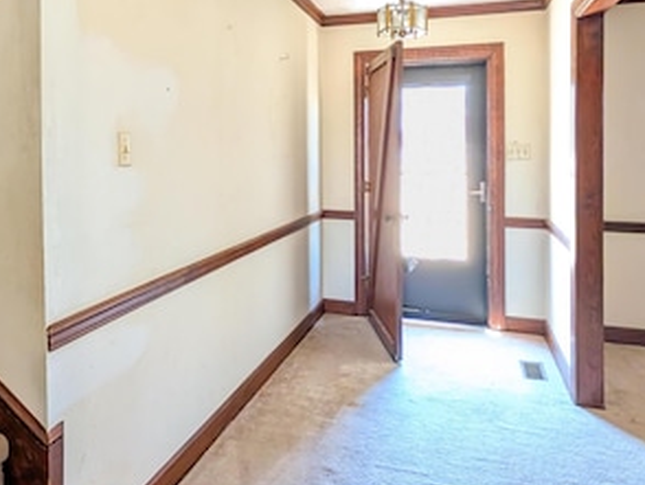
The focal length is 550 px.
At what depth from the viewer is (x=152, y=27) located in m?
1.88

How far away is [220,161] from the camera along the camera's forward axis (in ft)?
8.35

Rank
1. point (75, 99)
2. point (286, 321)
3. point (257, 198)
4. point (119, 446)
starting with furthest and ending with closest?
1. point (286, 321)
2. point (257, 198)
3. point (119, 446)
4. point (75, 99)

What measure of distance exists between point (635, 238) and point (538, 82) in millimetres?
1202

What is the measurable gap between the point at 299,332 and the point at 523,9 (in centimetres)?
272

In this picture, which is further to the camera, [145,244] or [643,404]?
[643,404]

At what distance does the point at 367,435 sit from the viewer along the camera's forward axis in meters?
2.72

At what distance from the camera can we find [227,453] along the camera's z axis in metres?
2.52

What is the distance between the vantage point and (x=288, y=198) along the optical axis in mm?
3606

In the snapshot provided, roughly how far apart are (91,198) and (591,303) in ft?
8.18

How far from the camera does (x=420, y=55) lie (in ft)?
13.1

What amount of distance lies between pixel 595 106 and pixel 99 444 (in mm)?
2660

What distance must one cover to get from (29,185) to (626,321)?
12.6 feet

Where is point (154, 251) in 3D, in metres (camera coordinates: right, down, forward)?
(-0.62, 0.02, 2.00)

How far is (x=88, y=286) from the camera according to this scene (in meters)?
1.65

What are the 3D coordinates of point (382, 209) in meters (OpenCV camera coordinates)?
(0.38, -0.26, 3.82)

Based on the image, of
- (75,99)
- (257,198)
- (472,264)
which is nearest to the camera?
(75,99)

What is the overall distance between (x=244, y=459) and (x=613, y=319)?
9.09 feet

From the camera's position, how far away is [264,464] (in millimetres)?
2450

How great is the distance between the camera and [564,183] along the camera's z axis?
3.24 meters

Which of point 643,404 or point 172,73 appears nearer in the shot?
point 172,73

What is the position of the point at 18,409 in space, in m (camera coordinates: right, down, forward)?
(-0.85, 0.45, 1.56)

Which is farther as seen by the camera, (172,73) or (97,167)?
(172,73)
